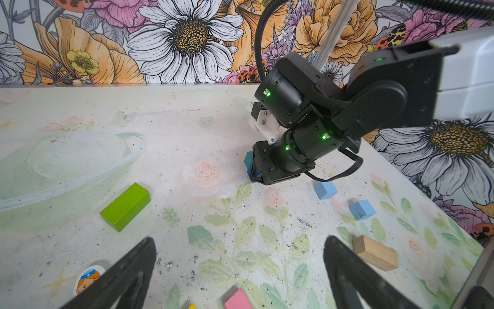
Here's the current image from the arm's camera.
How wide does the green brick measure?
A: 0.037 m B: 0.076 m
A: 0.037 m
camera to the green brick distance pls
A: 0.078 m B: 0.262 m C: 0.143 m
B: 0.262 m
